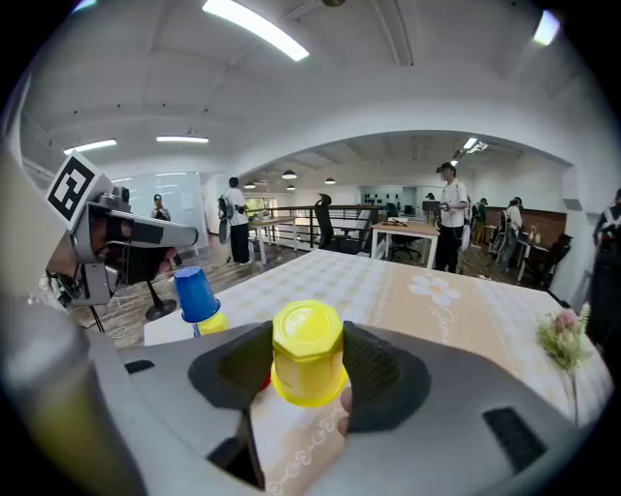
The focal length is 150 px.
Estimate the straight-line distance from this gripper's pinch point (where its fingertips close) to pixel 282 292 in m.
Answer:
0.33

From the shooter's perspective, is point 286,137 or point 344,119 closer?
point 344,119

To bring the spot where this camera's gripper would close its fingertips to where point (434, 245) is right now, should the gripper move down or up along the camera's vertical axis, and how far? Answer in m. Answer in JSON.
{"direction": "up", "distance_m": 0.134}

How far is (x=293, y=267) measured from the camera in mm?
585

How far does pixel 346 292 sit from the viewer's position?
407 mm

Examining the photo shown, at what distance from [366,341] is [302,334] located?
1.53 inches

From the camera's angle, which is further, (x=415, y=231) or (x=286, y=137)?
(x=286, y=137)

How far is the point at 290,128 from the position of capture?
250.1cm

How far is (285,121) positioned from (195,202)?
11.092 feet

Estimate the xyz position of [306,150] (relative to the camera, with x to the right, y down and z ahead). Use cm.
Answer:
(-7.5, -204.9, 257.4)

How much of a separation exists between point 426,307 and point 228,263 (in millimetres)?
3040

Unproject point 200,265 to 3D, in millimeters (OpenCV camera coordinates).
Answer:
(-2201, 261, 2541)

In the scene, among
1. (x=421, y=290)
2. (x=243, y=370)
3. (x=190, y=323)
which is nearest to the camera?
(x=243, y=370)

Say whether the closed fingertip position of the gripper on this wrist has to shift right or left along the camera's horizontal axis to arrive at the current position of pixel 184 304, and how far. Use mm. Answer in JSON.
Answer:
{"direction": "left", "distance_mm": 188}

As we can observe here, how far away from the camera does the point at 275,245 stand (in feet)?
12.06

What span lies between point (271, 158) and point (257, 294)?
361.4 cm

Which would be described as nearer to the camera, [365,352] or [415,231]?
[365,352]

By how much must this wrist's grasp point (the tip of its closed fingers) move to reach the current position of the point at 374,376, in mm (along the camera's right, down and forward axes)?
(42, 15, -44)

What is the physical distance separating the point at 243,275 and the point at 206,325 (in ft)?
7.11

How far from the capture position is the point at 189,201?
136.11 inches

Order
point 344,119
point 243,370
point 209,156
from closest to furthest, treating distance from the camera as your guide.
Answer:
point 243,370 → point 344,119 → point 209,156

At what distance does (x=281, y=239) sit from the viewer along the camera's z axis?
3.88 meters

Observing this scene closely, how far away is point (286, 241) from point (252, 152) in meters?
2.64

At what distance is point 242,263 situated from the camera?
8.343ft

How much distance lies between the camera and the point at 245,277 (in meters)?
2.09

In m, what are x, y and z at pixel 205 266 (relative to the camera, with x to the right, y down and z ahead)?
(-2.046, 0.273, 2.505)

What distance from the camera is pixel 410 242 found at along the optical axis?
266.2 centimetres
